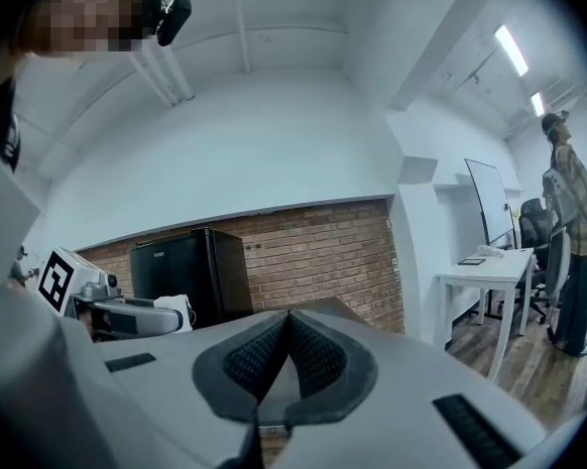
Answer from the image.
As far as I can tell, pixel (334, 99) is 114.3 centimetres from the camera.
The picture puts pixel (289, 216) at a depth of 109.9 centimetres.
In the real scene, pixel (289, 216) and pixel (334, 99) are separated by 123.0 centimetres, point to point.
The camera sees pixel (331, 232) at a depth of 109.8 centimetres.
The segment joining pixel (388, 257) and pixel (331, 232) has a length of 52.1 centimetres.
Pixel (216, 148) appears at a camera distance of 99.9 centimetres.
